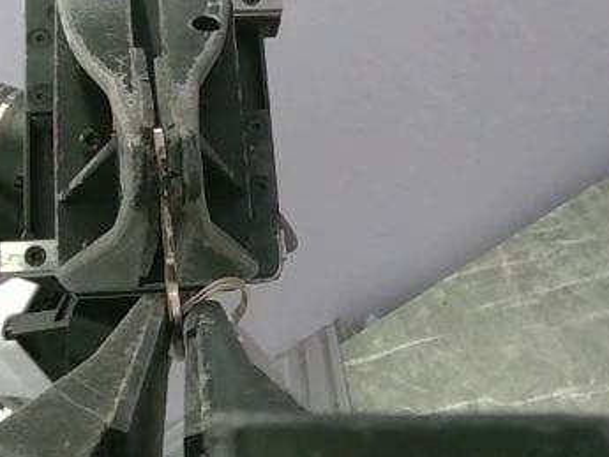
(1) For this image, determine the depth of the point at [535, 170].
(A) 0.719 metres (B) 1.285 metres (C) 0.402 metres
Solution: A
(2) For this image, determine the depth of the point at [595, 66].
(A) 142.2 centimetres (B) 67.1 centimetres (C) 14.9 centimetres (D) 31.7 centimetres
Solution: B
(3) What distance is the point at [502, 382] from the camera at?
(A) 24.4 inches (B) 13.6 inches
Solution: A
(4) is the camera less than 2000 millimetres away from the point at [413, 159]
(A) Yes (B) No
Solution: A
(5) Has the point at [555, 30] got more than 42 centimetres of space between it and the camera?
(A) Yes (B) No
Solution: A
